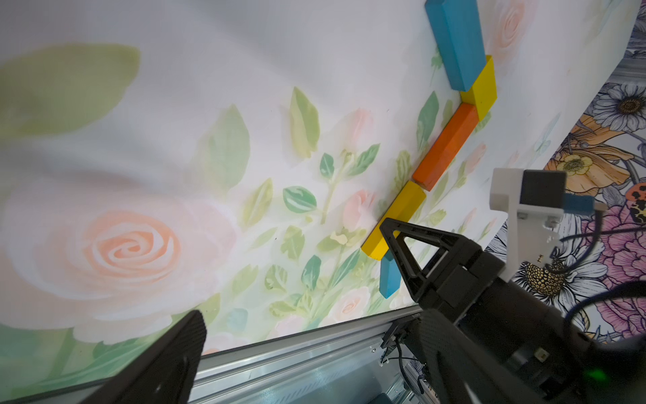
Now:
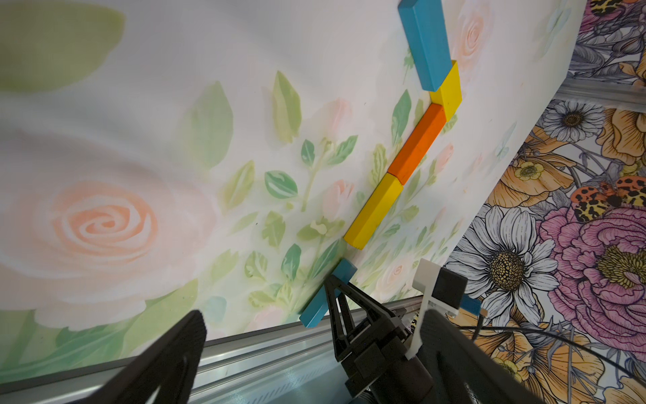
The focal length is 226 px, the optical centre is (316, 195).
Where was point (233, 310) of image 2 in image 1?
[254, 320]
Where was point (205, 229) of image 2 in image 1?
[225, 246]
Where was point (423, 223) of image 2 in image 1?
[451, 226]
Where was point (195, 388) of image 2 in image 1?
[221, 390]
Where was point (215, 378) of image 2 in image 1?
[242, 380]
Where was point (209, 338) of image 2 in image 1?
[232, 346]
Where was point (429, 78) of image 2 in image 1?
[460, 77]
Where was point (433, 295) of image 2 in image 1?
moved
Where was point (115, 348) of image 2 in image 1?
hidden
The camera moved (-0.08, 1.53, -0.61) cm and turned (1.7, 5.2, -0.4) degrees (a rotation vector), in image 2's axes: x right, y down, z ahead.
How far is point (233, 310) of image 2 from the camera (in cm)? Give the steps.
Match in image 1: (254, 320)
Lens distortion: small, but non-square pixels can throw off triangulation
Depth by eye ≈ 20.3 cm
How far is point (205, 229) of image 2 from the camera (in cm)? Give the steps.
Match in image 1: (225, 246)
Lens distortion: small
Corrected for the turn = (225, 246) rotated by (-1.7, -5.2, 0.4) degrees = (199, 255)
Shift in y = 255 − 229 = 26 px
Pixels from centre = 255 − 195 = 60 px
Depth = (focal length × move down − pixels from centre × move ahead) ÷ shift = (226 × 1.53 − 60 × (-0.61)) ÷ 26 = (345.78 − (-36.6)) ÷ 26 = 382.38 ÷ 26 = 14.7 cm
